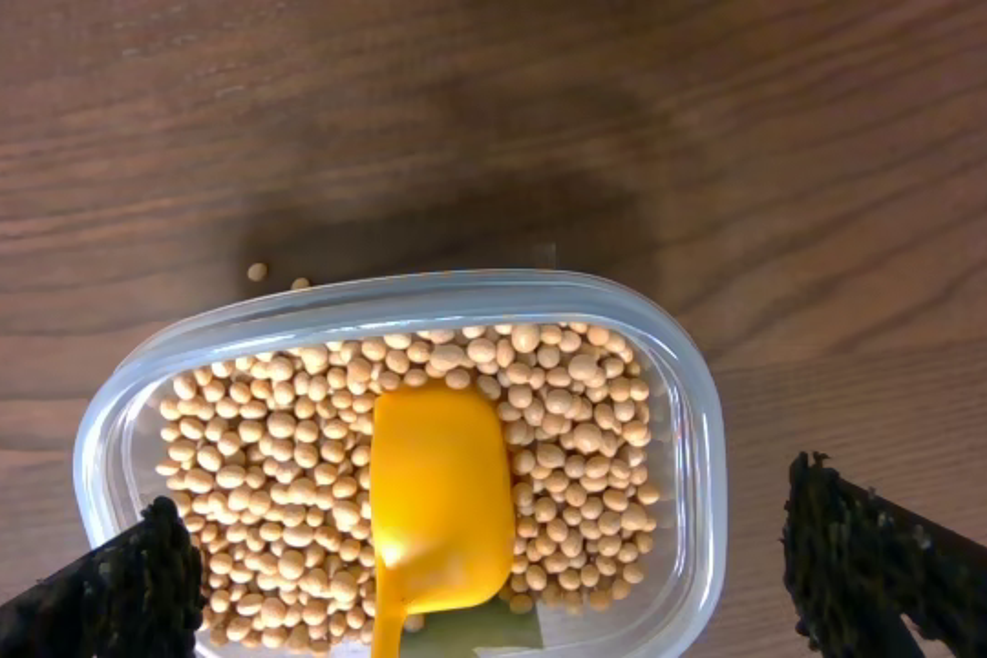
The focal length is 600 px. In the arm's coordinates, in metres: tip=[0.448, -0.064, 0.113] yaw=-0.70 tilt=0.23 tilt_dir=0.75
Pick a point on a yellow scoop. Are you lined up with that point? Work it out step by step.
Yellow scoop: pixel (443, 510)
Where the gripper would land: (461, 411)
Gap right in the picture ≈ -0.006 m
Gap up in the picture ≈ -0.023 m
Picture right, in the arm's axes = (cos(yaw), sin(yaw)) = (cos(-0.70), sin(-0.70)) = (0.765, -0.644)
Picture up, in the arm's axes = (-sin(yaw), cos(yaw)) = (0.644, 0.765)
Move = gap right · picture right + gap up · picture up = -0.006 · (0.765, -0.644) + (-0.023) · (0.644, 0.765) = (-0.019, -0.014) m
Goal = tip + move = (0.448, -0.064) + (-0.019, -0.014) = (0.429, -0.078) m
Length of the move = √((-0.019)² + (-0.014)²) = 0.024 m
Lined up (within 0.02 m)? 0.024 ≥ 0.02, so no
